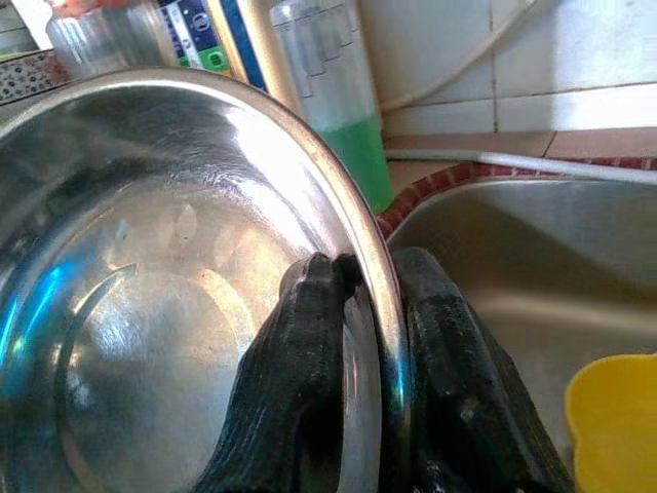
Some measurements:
The depth of the spot at (343, 107) is 11.8 in.
The spot at (338, 278) lies at a distance from the spot at (178, 292) of about 3.0 in.
distance from the spot at (594, 260) to the spot at (343, 107) is roughly 9.7 in
The difference in camera distance, the spot at (542, 372) minus the spot at (178, 292), is 8.4 in.
The z-distance from the camera to the spot at (594, 260) is 13.6 in.
Measured point to point, the spot at (542, 372) and the spot at (198, 119) are 13.8 in apart.
The camera is separated from the spot at (338, 278) by 3.0 in.
From the viewpoint of this photo, the spot at (198, 119) is 4.4 in away.
